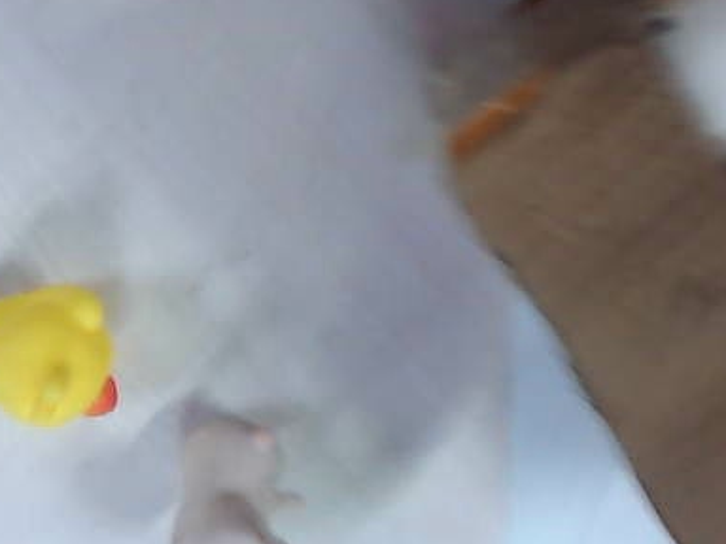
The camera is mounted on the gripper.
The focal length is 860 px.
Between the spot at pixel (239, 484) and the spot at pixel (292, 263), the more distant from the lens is the spot at pixel (292, 263).
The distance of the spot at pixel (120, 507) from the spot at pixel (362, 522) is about 9.1 centimetres.
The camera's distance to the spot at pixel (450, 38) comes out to 32.2 centimetres.
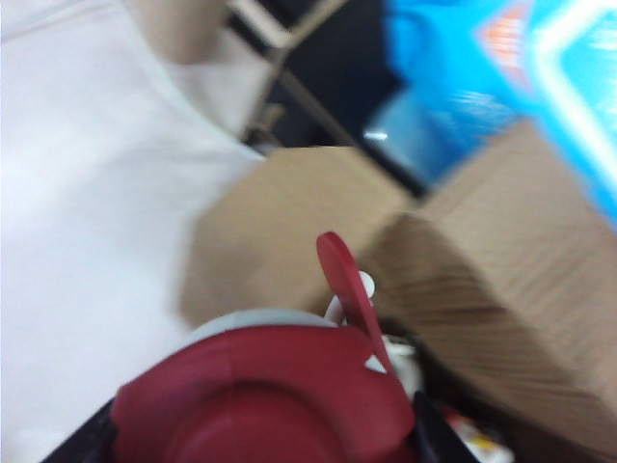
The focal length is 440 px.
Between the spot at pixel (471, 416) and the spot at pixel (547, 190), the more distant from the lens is the spot at pixel (471, 416).
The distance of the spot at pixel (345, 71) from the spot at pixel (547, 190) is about 11.0 centimetres.
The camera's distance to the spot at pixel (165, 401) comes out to 8.0 centimetres.
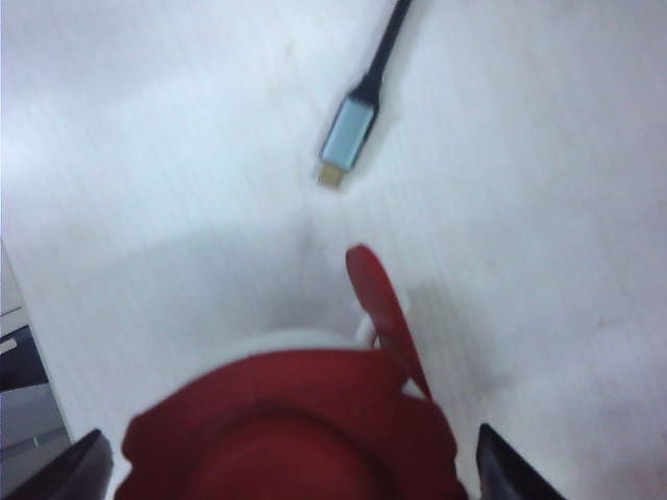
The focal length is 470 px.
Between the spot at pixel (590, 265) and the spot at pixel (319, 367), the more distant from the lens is the spot at pixel (590, 265).
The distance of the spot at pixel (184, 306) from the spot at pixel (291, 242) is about 3.9 centimetres.
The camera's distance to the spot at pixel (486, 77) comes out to 15.5 centimetres.
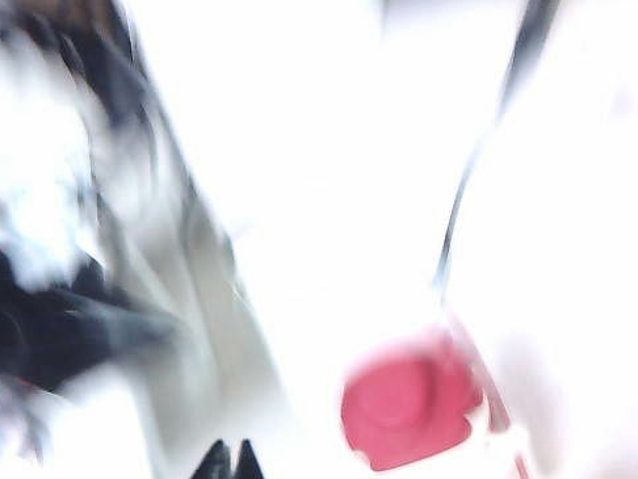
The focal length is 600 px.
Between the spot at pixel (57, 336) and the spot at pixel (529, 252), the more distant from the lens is the spot at pixel (529, 252).
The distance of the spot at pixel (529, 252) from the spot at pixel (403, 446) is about 14.4 centimetres.
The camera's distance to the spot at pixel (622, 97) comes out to 35.9 centimetres.
